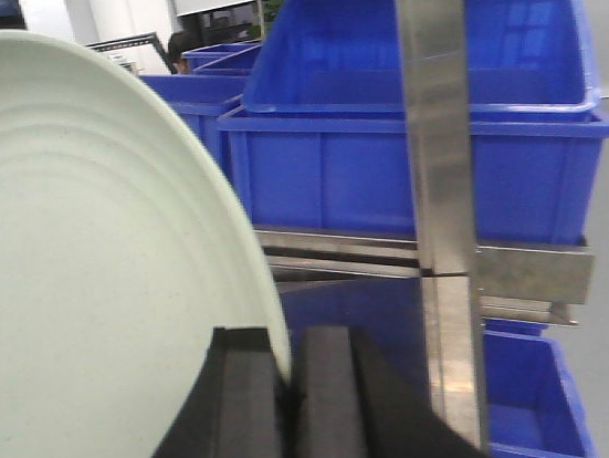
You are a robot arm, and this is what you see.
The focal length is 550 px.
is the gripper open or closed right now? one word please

closed

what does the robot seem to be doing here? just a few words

moving a pale, plate-like dish

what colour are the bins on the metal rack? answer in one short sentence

the bins are blue.

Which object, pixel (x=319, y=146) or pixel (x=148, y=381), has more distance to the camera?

pixel (x=319, y=146)

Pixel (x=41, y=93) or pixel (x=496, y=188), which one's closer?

pixel (x=41, y=93)

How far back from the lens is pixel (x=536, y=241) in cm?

68.4 cm

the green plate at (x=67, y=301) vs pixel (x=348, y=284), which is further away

pixel (x=348, y=284)

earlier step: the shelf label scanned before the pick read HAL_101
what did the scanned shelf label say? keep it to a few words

it said HAL_101

